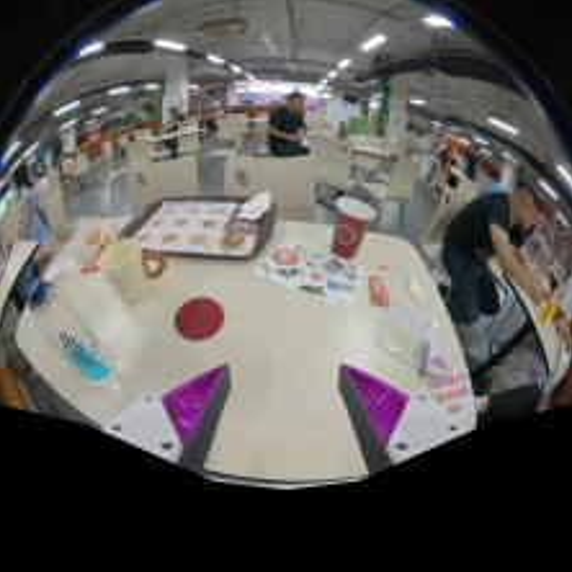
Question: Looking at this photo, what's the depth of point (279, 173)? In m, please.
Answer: Depth: 0.752m.

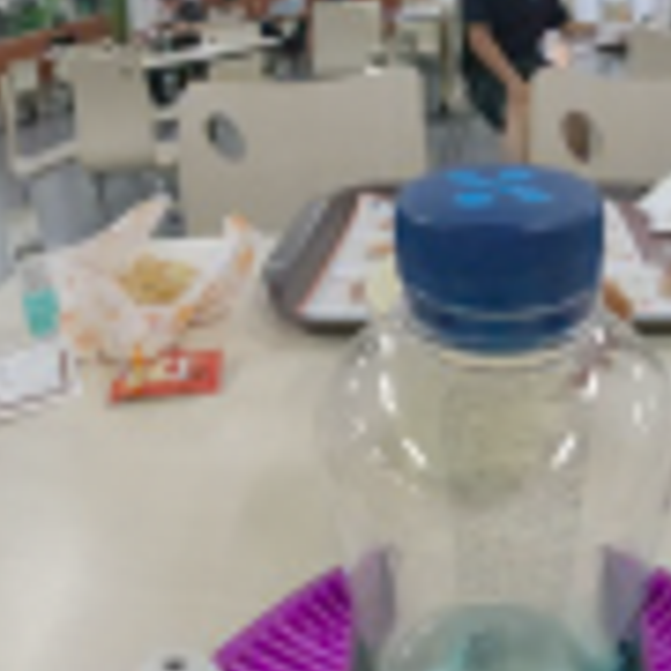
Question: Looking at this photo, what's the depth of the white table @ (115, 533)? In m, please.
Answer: Depth: 0.320m.

